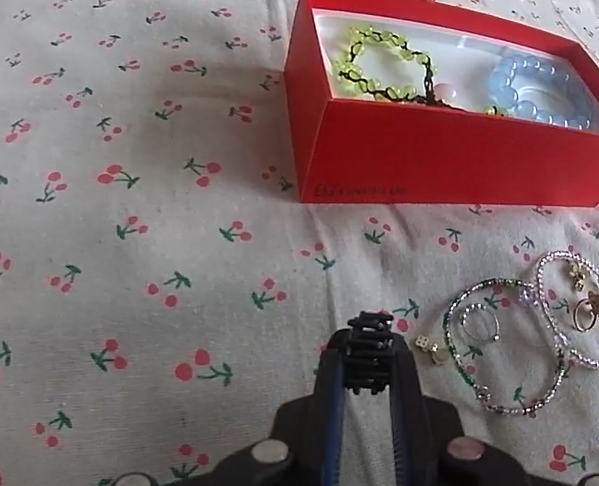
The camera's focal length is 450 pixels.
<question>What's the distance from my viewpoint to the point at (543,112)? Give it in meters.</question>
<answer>The point at (543,112) sits about 0.188 m away.</answer>
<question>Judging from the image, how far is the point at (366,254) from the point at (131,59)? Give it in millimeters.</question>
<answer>About 159 mm.</answer>
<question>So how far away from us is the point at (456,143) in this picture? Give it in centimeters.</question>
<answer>16.4 cm.</answer>
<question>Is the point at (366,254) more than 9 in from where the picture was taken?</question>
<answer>no</answer>
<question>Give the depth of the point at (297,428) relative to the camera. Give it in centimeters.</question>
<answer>About 8.8 cm from the camera.</answer>
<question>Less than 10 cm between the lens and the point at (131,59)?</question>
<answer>no</answer>
